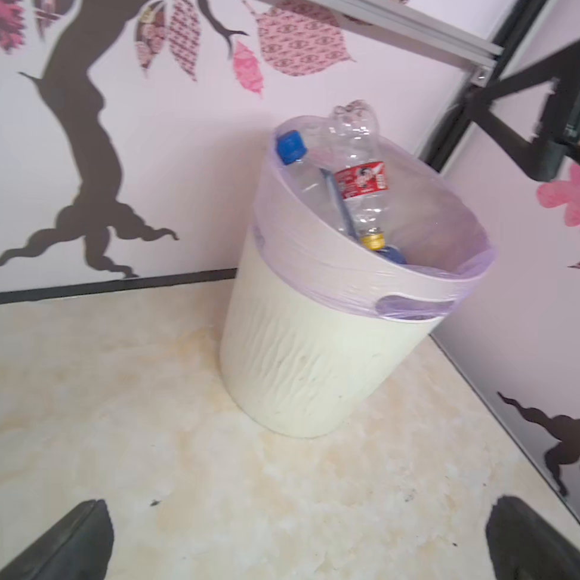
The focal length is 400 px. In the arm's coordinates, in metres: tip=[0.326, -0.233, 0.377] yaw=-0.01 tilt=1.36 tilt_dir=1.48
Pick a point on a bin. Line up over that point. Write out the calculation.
Bin: at (300, 358)
Spot straight below the gripper: below the image
Offset right in the image: about 0.086 m
Offset up in the image: about 0.257 m
Image right, in the arm's axes = (cos(yaw), sin(yaw)) = (cos(-0.01), sin(-0.01)) = (1.000, -0.010)
Image up, in the arm's axes = (-sin(yaw), cos(yaw)) = (0.010, 1.000)
Move = offset right * image right + offset up * image up = 0.086 * (1.000, -0.010) + 0.257 * (0.010, 1.000) = (0.089, 0.256) m
New position = tip + move = (0.326, -0.233) + (0.089, 0.256) = (0.415, 0.023) m
Length of the move = sqrt(0.089^2 + 0.256^2) = 0.271 m
Lined up before moving (within 0.02 m)? 0.271 >= 0.02, so no
